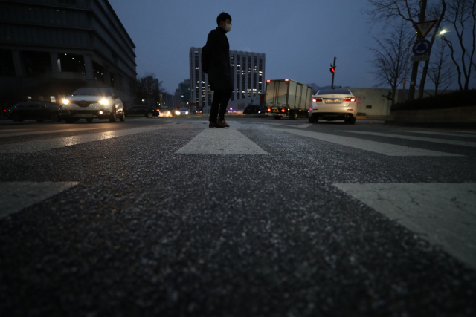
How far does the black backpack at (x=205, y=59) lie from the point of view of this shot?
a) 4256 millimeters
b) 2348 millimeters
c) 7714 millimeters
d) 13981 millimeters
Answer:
a
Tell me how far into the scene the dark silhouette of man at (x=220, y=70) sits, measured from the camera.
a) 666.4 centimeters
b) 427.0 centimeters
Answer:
b
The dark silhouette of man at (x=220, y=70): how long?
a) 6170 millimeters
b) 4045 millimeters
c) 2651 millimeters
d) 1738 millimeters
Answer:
d
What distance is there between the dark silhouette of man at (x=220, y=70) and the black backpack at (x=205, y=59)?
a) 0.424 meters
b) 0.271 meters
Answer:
b
